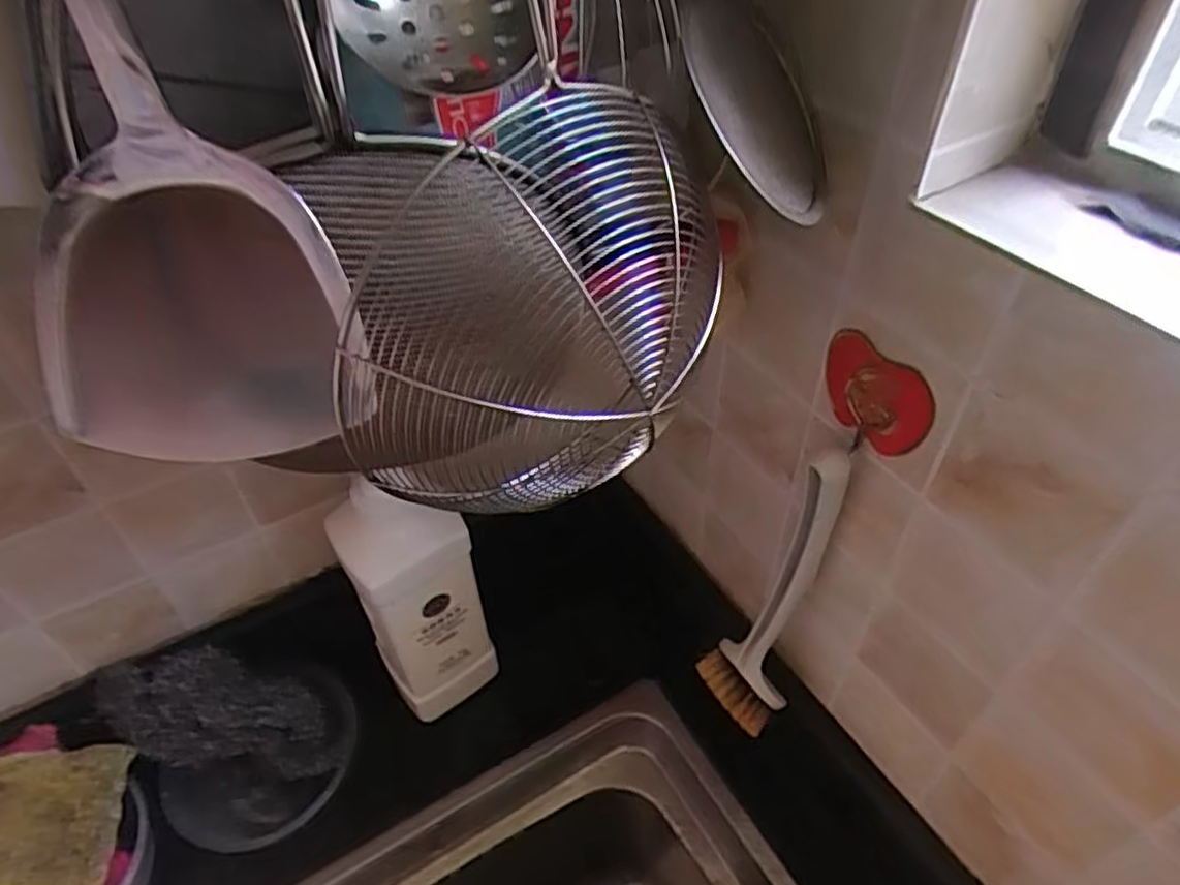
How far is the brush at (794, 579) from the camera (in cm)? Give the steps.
Edge pixels: (851, 455), (715, 697)
Actual span parallel to the image plane: about 16.3 cm
Span in pixels = sqrt((851 - 715)^2 + (697 - 455)^2) = 278 px
Focal length: about 750 px
Depth = focal length * actual span / span in pixels = 750 * 16.3 / 278 = 44.0 cm
